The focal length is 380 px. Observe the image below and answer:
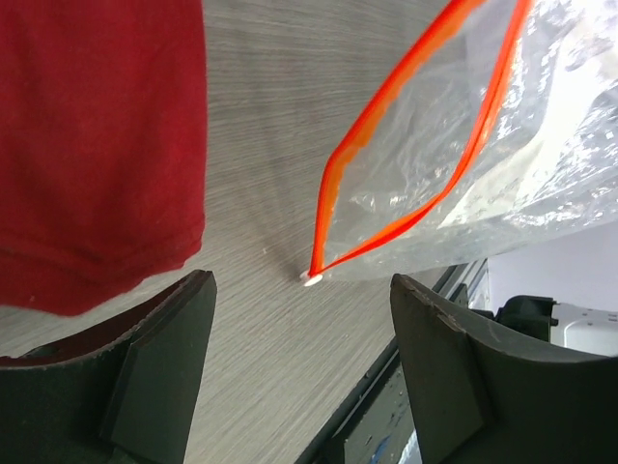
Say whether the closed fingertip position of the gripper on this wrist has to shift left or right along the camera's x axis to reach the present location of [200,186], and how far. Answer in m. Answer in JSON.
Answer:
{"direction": "left", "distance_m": 0.045}

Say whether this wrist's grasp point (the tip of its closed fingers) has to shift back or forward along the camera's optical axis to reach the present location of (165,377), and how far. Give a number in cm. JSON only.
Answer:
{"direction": "back", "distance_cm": 5.2}

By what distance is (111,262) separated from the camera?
0.149m

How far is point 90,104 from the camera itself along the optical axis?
142mm

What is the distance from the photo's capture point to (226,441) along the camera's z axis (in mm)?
244

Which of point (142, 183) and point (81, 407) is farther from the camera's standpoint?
point (142, 183)

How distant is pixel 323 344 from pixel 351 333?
50 mm

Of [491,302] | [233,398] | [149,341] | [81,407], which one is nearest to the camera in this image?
[81,407]

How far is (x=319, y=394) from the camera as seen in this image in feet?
1.080

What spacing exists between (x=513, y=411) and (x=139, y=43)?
0.172m

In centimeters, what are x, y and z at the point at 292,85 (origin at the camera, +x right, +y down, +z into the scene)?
(-1.4, -11.5, 29.4)

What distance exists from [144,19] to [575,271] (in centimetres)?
86.7

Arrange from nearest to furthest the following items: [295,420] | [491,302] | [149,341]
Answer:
[149,341] → [295,420] → [491,302]

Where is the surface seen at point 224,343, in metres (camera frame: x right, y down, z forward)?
(-0.055, 0.070, 0.243)

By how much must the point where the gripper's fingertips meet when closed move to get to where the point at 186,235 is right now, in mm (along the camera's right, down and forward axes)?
(-49, -18, 12)

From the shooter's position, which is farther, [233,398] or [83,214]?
[233,398]

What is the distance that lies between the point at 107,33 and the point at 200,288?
10.5 cm

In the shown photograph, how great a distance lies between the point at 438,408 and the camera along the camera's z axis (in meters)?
0.096

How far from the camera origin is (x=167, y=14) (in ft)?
0.517

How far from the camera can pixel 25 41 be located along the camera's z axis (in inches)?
5.00

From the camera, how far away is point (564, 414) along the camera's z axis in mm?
54

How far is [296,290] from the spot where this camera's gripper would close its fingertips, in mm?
155

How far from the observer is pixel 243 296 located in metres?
0.255

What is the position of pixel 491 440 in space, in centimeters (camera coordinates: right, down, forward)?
(3.5, 4.0, 7.2)

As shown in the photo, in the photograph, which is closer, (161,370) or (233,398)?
(161,370)

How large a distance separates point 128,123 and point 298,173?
0.165 meters

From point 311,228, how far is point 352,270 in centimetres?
7.6
